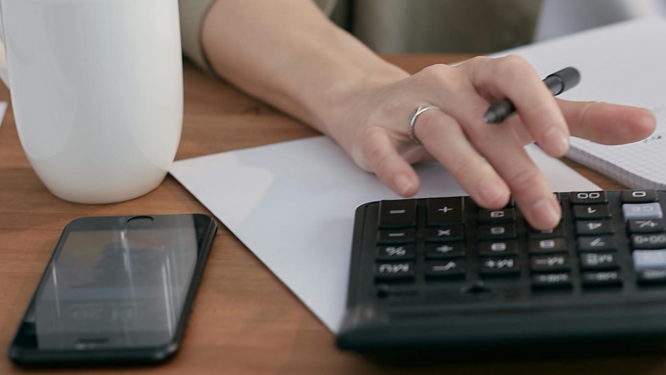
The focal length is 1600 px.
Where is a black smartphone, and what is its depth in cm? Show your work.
Pixel: (116, 291)
Endpoints: (11, 359), (218, 224)
Span in the image = √((218 − 11)² + (359 − 224)²) = 247 px
Real span ≈ 9.7 cm
Distance from the camera = focal length × real span ÷ span in the image = 1600 × 9.7 ÷ 247 = 62.8 cm
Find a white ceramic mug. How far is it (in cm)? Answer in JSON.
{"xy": [87, 63], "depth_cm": 67.7}
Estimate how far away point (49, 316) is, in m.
0.613
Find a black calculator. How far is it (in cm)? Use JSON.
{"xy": [523, 276], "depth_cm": 60.5}
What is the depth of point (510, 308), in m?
0.582
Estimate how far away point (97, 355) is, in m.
0.589
